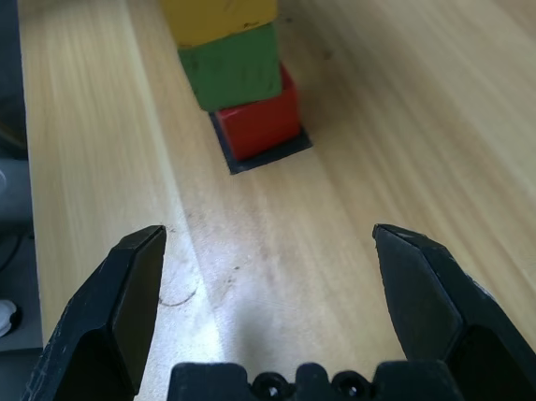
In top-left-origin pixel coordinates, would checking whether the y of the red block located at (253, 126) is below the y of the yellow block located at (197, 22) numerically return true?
No
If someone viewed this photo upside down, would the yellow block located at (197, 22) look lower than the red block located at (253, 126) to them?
Yes
